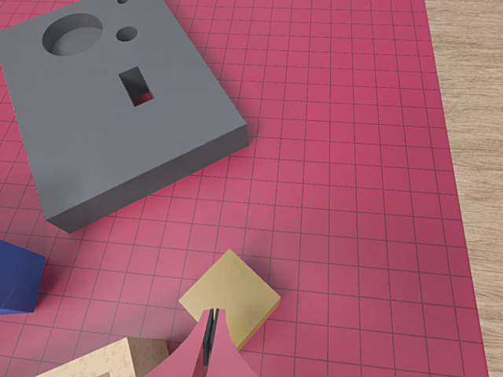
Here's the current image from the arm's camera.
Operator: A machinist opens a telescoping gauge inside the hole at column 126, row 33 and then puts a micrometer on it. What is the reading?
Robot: 0.015 m
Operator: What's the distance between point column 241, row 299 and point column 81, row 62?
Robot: 0.188 m
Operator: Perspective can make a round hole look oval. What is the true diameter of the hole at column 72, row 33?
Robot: 0.043 m
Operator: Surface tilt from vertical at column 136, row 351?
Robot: 0 deg
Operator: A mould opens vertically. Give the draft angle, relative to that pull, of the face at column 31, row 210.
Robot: 90 deg
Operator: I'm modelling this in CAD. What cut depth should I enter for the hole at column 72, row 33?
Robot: 0.012 m
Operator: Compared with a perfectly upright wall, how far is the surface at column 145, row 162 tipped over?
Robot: 90 deg
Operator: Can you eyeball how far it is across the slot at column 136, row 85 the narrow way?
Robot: 0.014 m
